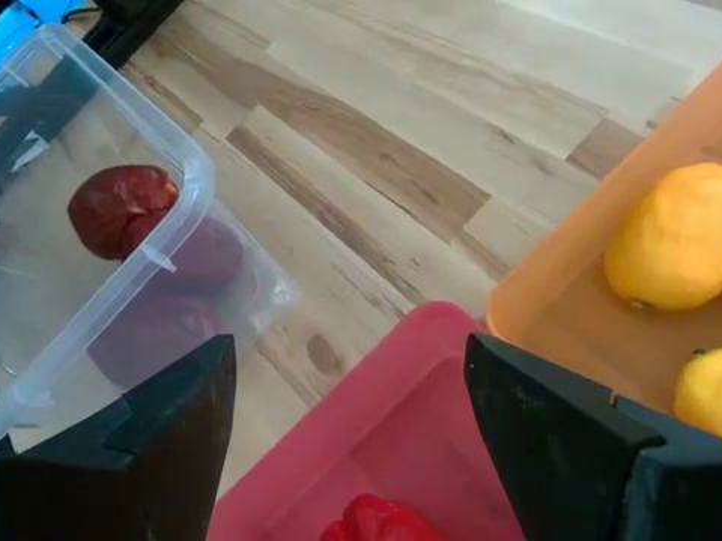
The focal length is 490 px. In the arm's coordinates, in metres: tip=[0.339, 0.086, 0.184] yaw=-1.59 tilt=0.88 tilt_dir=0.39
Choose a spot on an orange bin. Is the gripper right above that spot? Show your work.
Orange bin: pixel (557, 314)
Spot straight below the gripper: (488, 435)
Offset right in the picture ≈ 0.046 m
Offset up in the picture ≈ 0.064 m
Picture right, in the arm's axes = (cos(yaw), sin(yaw)) = (cos(-1.59), sin(-1.59)) = (-0.019, -1.000)
Picture up, in the arm's axes = (-sin(yaw), cos(yaw)) = (1.000, -0.019)
Move = offset right × picture right + offset up × picture up = 0.046 × (-0.019, -1.000) + 0.064 × (1.000, -0.019) = (0.063, -0.047) m
Goal = tip + move = (0.339, 0.086) + (0.063, -0.047) = (0.402, 0.039) m
Length of the move = √(0.063² + (-0.047)²) = 0.079 m
Lined up (within 0.02 m)? 0.079 ≥ 0.02, so no
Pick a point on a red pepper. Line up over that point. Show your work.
Red pepper: pixel (397, 517)
Spot straight below the gripper: (488, 435)
Offset right in the picture ≈ -0.041 m
Offset up in the picture ≈ -0.040 m
Picture right, in the arm's axes = (cos(yaw), sin(yaw)) = (cos(-1.59), sin(-1.59)) = (-0.019, -1.000)
Picture up, in the arm's axes = (-sin(yaw), cos(yaw)) = (1.000, -0.019)
Move = offset right × picture right + offset up × picture up = -0.041 × (-0.019, -1.000) + (-0.040) × (1.000, -0.019) = (-0.039, 0.042) m
Goal = tip + move = (0.339, 0.086) + (-0.039, 0.042) = (0.300, 0.128) m
Length of the move = √((-0.039)² + 0.042²) = 0.057 m
Lined up before moving (within 0.02 m)? 0.057 ≥ 0.02, so no
